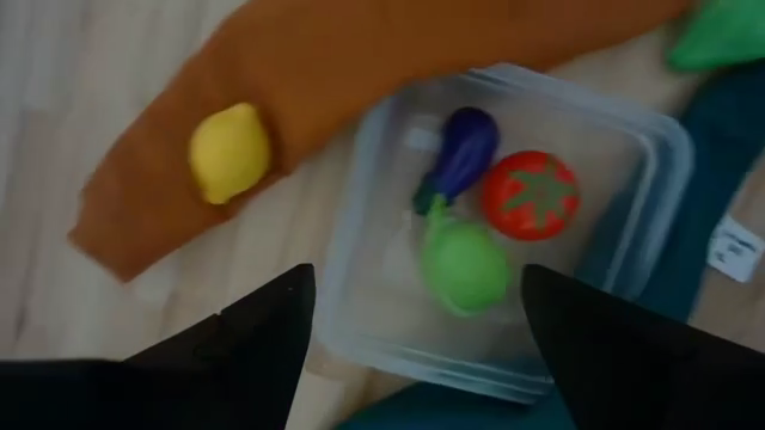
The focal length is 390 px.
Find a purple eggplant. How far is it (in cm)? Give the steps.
Location: (457, 153)
Edge pixels: (438, 156), (482, 174)
Apparent size = √((482 − 438)² + (174 − 156)²) = 48 px
Real size ≈ 2.9 cm
Depth = focal length × real size / apparent size = 390 × 2.9 / 48 = 23.6 cm
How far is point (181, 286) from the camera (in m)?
0.27
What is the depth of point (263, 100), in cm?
22.5
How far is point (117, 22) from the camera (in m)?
0.24
